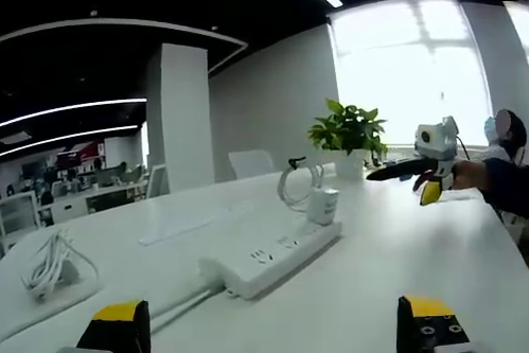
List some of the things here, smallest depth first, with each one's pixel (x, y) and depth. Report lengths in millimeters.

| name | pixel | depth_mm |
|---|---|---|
| white power strip | [252, 258] | 242 |
| white charger adapter | [321, 207] | 321 |
| green potted plant | [351, 129] | 887 |
| white chair | [257, 162] | 1631 |
| white chair | [157, 183] | 1687 |

